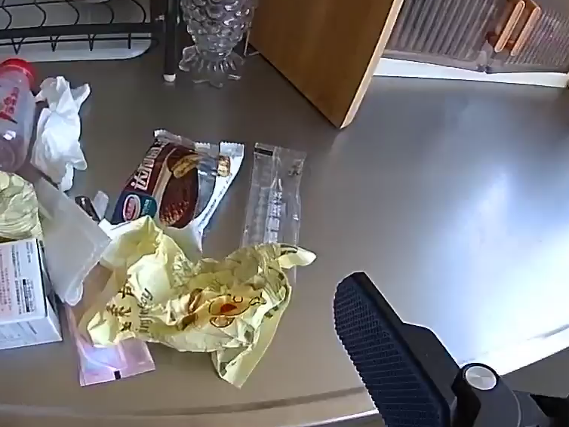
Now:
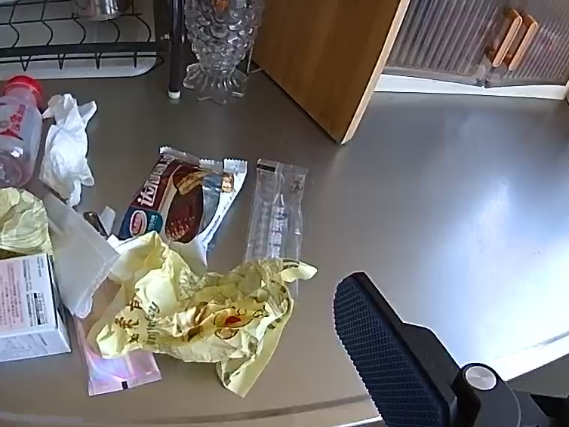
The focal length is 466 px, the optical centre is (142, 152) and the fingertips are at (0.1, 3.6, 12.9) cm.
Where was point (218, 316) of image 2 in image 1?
[213, 303]
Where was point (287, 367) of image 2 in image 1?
[284, 357]
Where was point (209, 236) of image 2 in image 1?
[204, 221]
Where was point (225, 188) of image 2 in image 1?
[221, 172]
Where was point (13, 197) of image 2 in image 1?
[3, 181]
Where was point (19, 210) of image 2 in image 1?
[9, 195]
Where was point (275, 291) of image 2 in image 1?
[272, 278]
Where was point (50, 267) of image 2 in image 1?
[40, 253]
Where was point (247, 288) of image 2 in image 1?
[243, 275]
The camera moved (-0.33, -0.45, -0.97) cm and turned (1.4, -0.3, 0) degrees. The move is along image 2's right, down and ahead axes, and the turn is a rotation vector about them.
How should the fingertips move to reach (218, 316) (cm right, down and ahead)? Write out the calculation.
In image 1: (213, 303)
Lens distortion: small
With the camera's turn undone = (213, 303) rotated by (-1.4, 0.3, 0) degrees = (216, 316)
Disparity in x = 216 − 218 = -2 px, too small to triangulate
Depth by eye ≈ 28.7 cm
Right of the camera ≈ 5.0 cm
Down from the camera ≈ 10.6 cm
From the fingertips = (right, down, depth) − fingertips = (5.0, 10.6, 28.7) − (0.1, 3.6, 12.9) = (4.9, 7.0, 15.8) cm
If I closed now, would that point be between the fingertips? no
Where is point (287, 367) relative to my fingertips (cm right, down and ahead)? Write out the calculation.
In image 1: (284, 357)
Lens distortion: too large to triangulate
Depth by eye ≈ 30.6 cm
Right of the camera ≈ 10.7 cm
Down from the camera ≈ 15.9 cm
From the fingertips = (right, down, depth) − fingertips = (10.7, 15.9, 30.6) − (0.1, 3.6, 12.9) = (10.6, 12.3, 17.7) cm
If I closed now, would that point be between the fingertips? no
